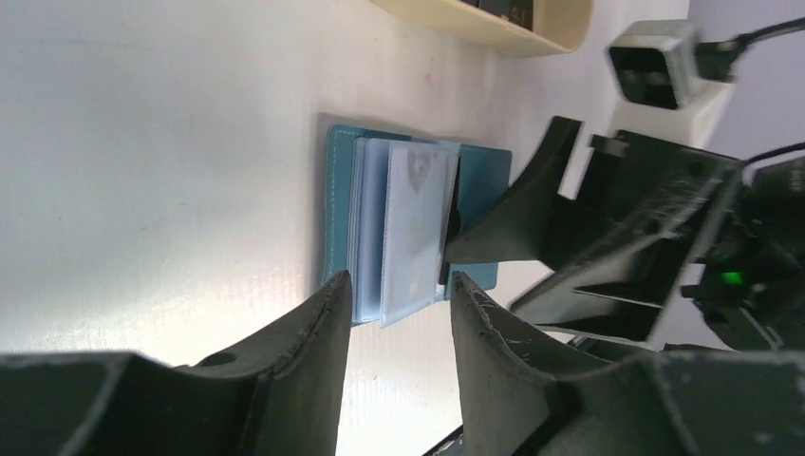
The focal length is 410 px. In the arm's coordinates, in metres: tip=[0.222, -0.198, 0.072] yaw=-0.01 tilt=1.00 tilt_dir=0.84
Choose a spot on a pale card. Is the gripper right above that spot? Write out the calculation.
Pale card: pixel (416, 214)
Where the gripper would land: (300, 247)
Gap right in the image ≈ 0.061 m
Gap up in the image ≈ 0.011 m
Image right, in the arm's axes = (cos(yaw), sin(yaw)) = (cos(-0.01), sin(-0.01)) = (1.000, -0.010)
Image up, in the arm's axes = (-sin(yaw), cos(yaw)) = (0.010, 1.000)
Move = gap right × image right + gap up × image up = 0.061 × (1.000, -0.010) + 0.011 × (0.010, 1.000) = (0.061, 0.010) m
Target = tip + move = (0.222, -0.198) + (0.061, 0.010) = (0.283, -0.188) m
Distance to move = √(0.061² + 0.010²) = 0.062 m
Lined up (within 0.02 m)? 0.062 ≥ 0.02, so no
